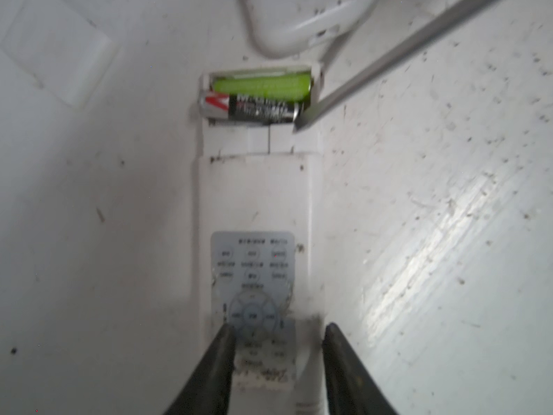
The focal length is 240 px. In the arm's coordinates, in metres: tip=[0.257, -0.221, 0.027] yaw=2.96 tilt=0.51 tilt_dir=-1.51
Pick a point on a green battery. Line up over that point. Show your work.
Green battery: at (289, 87)
Where the gripper would land: (277, 331)
Offset right in the image ≈ 0.005 m
Offset up in the image ≈ 0.093 m
Image right, in the arm's axes = (cos(yaw), sin(yaw)) = (cos(2.96), sin(2.96)) = (-0.984, 0.181)
Image up, in the arm's axes = (-sin(yaw), cos(yaw)) = (-0.181, -0.984)
Move = offset right · image right + offset up · image up = 0.005 · (-0.984, 0.181) + 0.093 · (-0.181, -0.984) = (-0.022, -0.091) m
New position = tip + move = (0.257, -0.221) + (-0.022, -0.091) = (0.235, -0.312) m
Length of the move = √((-0.022)² + (-0.091)²) = 0.094 m
Lined up already (within 0.02 m)? 0.094 ≥ 0.02, so no
